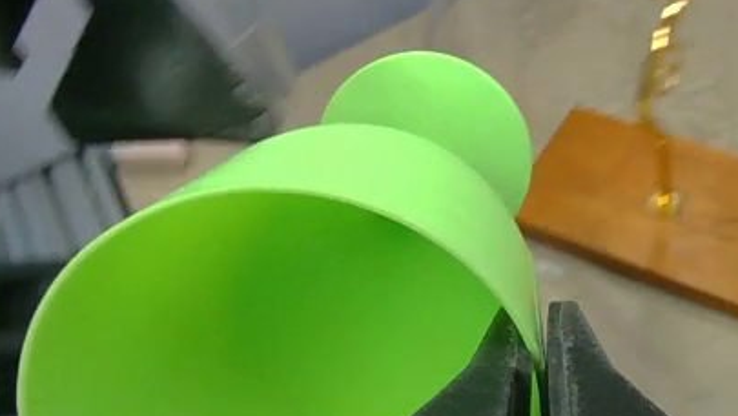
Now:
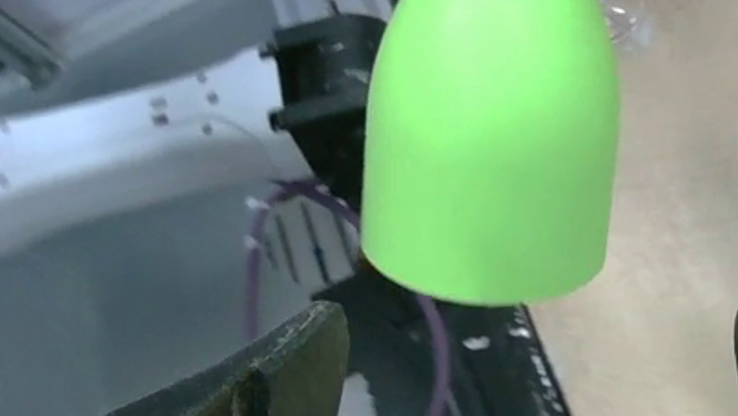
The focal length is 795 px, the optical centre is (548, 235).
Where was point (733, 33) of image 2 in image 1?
hidden
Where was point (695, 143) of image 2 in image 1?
hidden
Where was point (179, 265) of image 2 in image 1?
out of view
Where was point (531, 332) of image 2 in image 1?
out of view
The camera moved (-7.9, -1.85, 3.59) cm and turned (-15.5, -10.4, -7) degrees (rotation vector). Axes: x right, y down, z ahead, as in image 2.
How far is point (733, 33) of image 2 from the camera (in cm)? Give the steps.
In image 1: hidden, so can't triangulate
Depth by eye: about 55.0 cm
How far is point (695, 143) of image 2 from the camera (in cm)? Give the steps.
In image 1: hidden, so can't triangulate
Depth by eye: about 52.5 cm
